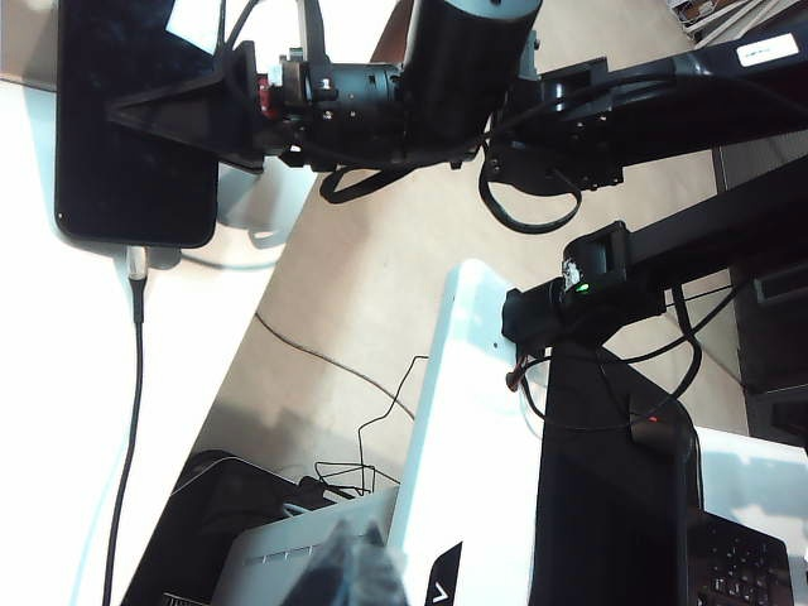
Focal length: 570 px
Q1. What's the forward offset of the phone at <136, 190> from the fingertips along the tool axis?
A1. 9.7 inches.

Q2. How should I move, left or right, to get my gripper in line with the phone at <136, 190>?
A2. I'm going with left.

